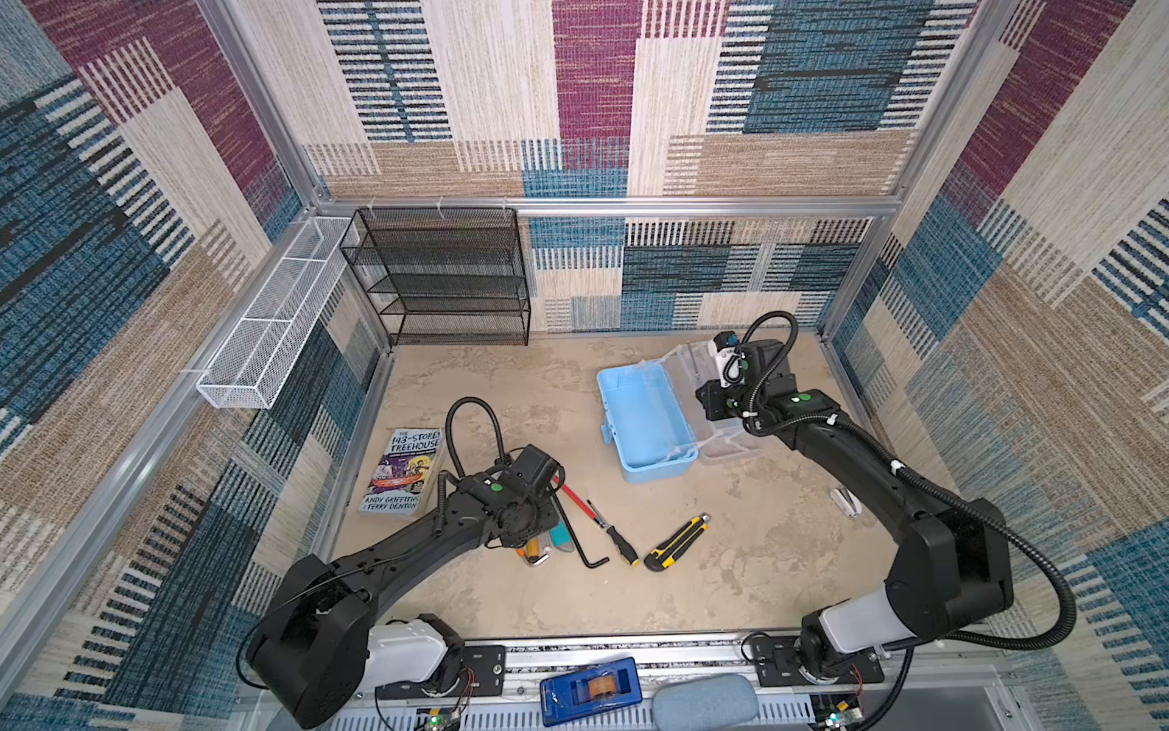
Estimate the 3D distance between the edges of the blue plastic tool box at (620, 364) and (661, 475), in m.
0.282
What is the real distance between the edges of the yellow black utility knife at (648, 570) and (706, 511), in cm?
16.4
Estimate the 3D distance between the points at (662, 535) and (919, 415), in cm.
58.0
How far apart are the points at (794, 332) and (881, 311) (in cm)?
53.4
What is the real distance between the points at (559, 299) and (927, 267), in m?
0.794
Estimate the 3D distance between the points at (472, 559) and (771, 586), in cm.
55.1
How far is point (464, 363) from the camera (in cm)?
118.1
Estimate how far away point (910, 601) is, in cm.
46.5
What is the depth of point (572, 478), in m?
0.964
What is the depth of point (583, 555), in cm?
86.6
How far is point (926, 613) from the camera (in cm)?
44.8
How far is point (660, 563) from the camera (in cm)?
84.4
